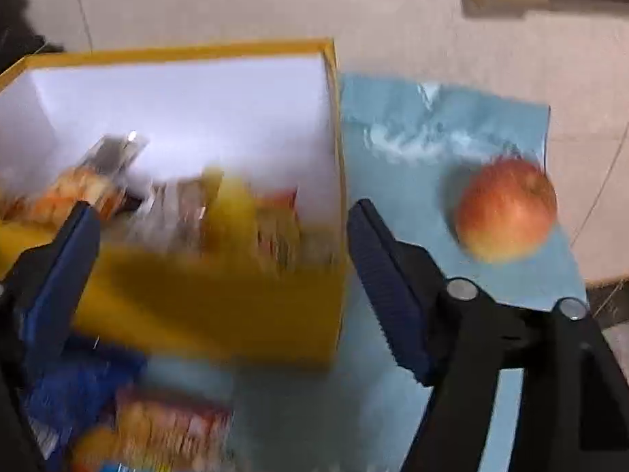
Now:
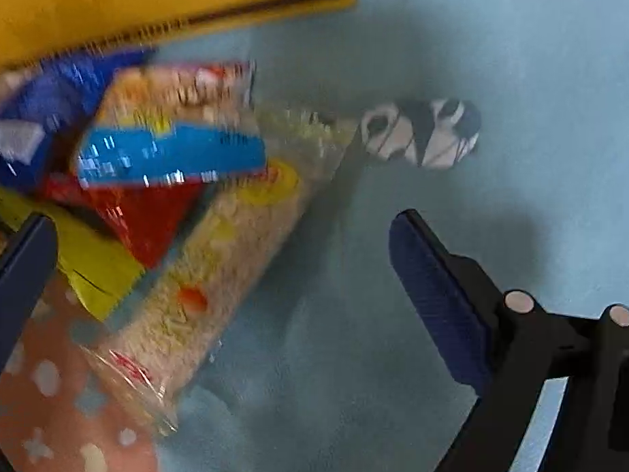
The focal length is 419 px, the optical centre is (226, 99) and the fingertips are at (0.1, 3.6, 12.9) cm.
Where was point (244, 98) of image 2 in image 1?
[224, 446]
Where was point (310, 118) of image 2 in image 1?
out of view
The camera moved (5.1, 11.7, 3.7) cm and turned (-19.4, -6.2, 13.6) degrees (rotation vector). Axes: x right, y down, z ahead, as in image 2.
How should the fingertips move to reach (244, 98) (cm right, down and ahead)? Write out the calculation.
Same point in image 1: (224, 446)
Lens distortion: too large to triangulate
Estimated depth ~ 18.1 cm
Right of the camera = (x - centre x) * depth / focal length = (244 - 226) * 18.1 / 419 = 0.8 cm
Down from the camera = (y - centre y) * depth / focal length = (98 - 99) * 18.1 / 419 = 0.0 cm
Offset = (right, down, depth) - fingertips = (0.8, 0.0, 18.1) - (0.1, 3.6, 12.9) = (0.7, -3.6, 5.2) cm
If I closed now, would that point be between the fingertips? no
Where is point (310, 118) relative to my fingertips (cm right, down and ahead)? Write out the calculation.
Same point in image 1: out of view, so can't triangulate
Estimated depth ~ 16.1 cm
Right of the camera = (x - centre x) * depth / focal length = (310 - 226) * 16.1 / 419 = 3.2 cm
Down from the camera = (y - centre y) * depth / focal length = (118 - 99) * 16.1 / 419 = 0.7 cm
Offset = (right, down, depth) - fingertips = (3.2, 0.7, 16.1) - (0.1, 3.6, 12.9) = (3.1, -2.9, 3.2) cm
If I closed now, would that point be between the fingertips? no
